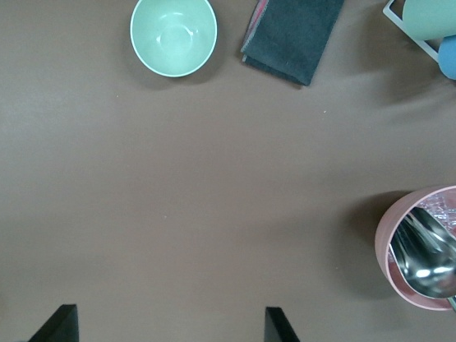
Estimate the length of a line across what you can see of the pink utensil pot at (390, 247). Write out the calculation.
Physical size ≈ 17.8 cm
Edges: (415, 191), (415, 305)
Apparent size = 305 - 191 = 114 px
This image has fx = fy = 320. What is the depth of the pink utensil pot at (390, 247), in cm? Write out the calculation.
Depth = focal length · physical size / apparent size = 320 · 17.8 / 114 = 50.0 cm
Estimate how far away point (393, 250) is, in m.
0.510
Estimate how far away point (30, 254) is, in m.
0.570
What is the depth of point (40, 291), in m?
0.587
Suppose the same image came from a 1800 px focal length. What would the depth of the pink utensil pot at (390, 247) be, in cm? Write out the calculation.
Depth = focal length · physical size / apparent size = 1800 · 17.8 / 114 = 281.1 cm
